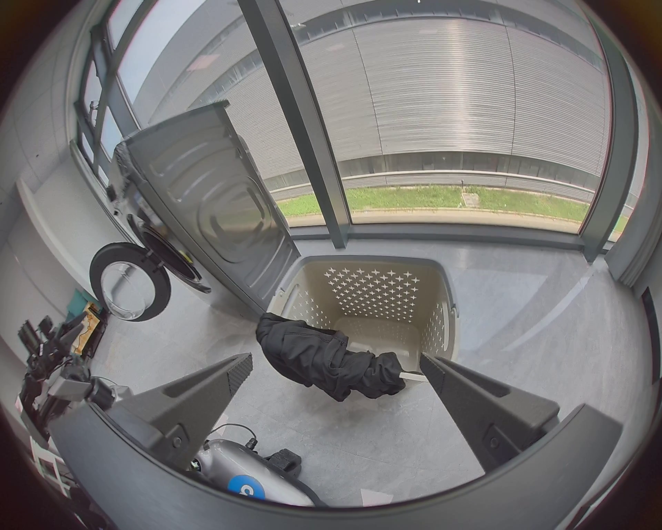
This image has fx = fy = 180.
Could you tell me how far apart the spot at (425, 260) and the spot at (268, 125) really are? Roughly is fine. Say it as you would aloud.
Eighty-eight centimetres.

Could you tell me how far apart the spot at (332, 200) and the spot at (278, 354) really are? Roughly is fine. Say it as you would aloud.
Sixty-eight centimetres.

Could you tell me how far apart the spot at (388, 157) and the spot at (290, 143) really are? Roughly is fine. Say it as you would aloud.
Forty-five centimetres.

What is the depth value of the spot at (388, 157)? Roughly is fine. Say it as you would aloud.
Sixty-seven centimetres.

Roughly how much farther back than the spot at (278, 354) is the spot at (309, 422)? Roughly is fine. Say it as you would aloud.
Fifteen centimetres.

